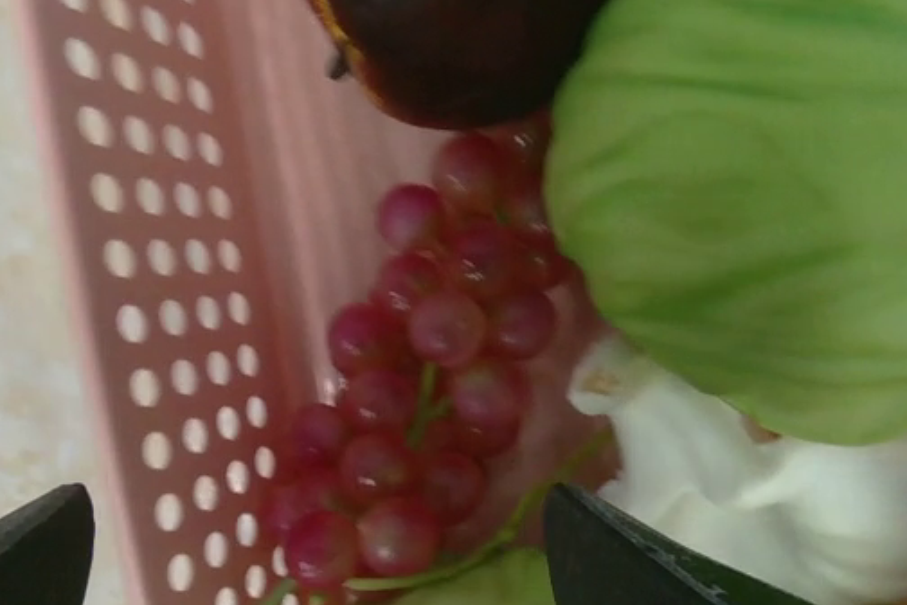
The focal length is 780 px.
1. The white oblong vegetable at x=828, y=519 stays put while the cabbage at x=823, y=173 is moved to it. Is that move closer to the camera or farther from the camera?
farther
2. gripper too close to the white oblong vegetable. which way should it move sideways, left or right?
left
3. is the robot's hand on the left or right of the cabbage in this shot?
left
